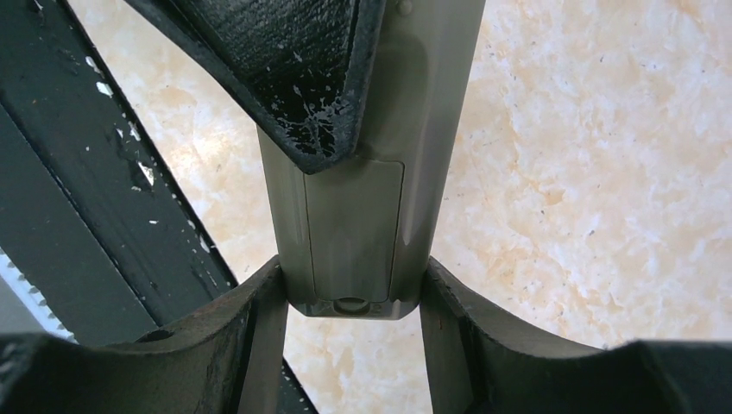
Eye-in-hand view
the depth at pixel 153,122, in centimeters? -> I'd say 26.2 centimeters.
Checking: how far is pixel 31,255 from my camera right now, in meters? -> 0.256 meters, roughly.
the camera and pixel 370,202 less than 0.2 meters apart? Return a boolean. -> true
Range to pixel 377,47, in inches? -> It's about 2.8 inches away.
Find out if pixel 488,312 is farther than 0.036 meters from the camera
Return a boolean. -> true
